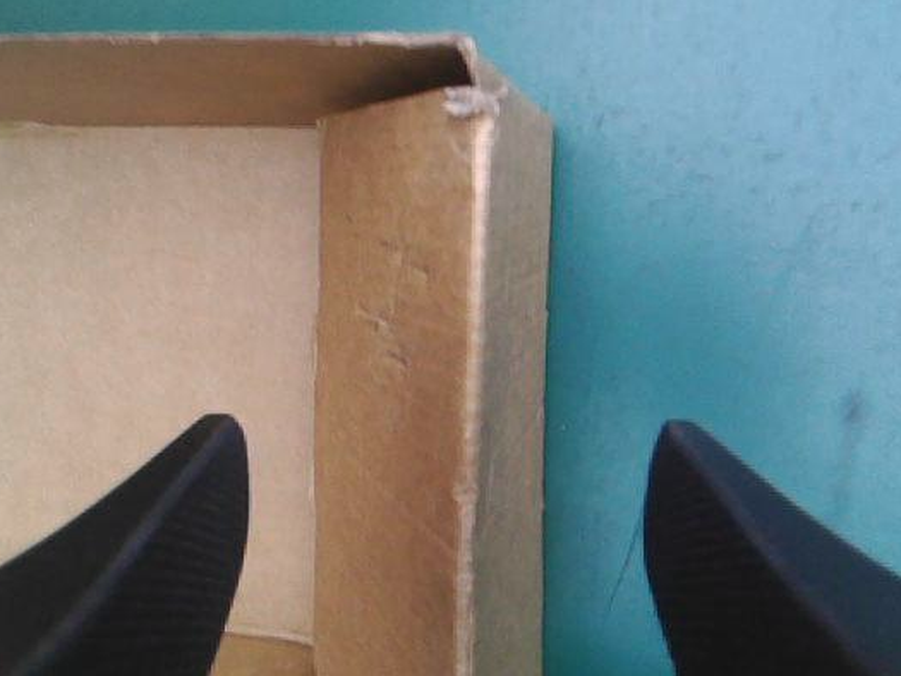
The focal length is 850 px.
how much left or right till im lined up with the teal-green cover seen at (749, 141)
9.0 centimetres to the right, approximately.
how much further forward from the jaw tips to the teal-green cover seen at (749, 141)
14.2 centimetres more.
